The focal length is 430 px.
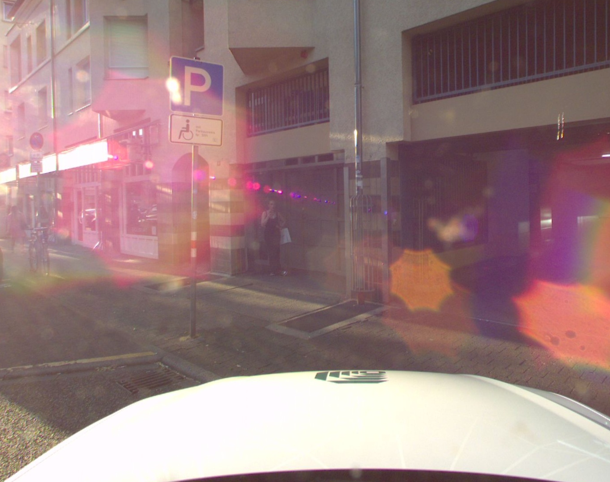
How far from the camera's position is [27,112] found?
20.5 m

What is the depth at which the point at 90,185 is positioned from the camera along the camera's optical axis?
15.7 meters

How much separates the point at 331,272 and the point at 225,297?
8.85ft

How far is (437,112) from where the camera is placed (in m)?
5.55

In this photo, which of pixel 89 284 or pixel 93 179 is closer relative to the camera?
pixel 89 284

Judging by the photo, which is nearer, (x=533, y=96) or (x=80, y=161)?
(x=533, y=96)

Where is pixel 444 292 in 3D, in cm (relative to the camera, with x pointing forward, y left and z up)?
(664, -219, -78)

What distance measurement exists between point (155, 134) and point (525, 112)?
9.25 metres

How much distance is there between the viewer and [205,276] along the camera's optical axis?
925 centimetres

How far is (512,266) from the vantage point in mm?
8592

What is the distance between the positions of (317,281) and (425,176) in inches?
108

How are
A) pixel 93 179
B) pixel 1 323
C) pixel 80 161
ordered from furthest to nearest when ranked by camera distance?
pixel 93 179, pixel 80 161, pixel 1 323

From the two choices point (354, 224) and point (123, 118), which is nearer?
point (354, 224)

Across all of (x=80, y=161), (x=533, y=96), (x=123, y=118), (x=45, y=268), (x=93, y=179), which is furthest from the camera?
(x=93, y=179)

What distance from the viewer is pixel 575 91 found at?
4.34 metres

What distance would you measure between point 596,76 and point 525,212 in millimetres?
7381

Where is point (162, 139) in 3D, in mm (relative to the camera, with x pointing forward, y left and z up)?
(11118, 3522, 2552)

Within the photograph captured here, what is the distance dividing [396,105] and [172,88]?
2.95 meters

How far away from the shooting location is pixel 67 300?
784 cm

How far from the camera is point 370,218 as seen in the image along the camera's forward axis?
6.31 metres

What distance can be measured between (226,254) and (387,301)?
166 inches

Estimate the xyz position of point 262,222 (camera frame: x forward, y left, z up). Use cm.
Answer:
(899, 83, 38)

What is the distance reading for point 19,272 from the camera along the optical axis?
11.1 m
